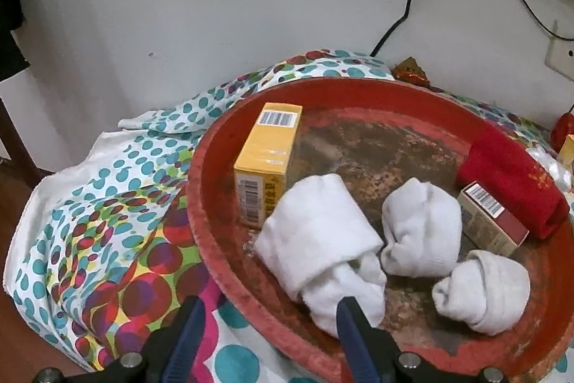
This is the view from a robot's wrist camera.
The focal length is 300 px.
Q: i wonder if the yellow box at column 268, row 159 is wider than 0.02 metres
1: Yes 2: No
A: 1
Q: Compute the norm of the vector from the folded red cloth at column 513, row 188 to the small red-and-tan box at column 491, row 219.
1: 0.055 metres 2: 0.039 metres
A: 1
Q: If I'm looking through this camera, how far away is the folded red cloth at column 513, row 188?
1: 0.295 metres 2: 0.186 metres
A: 2
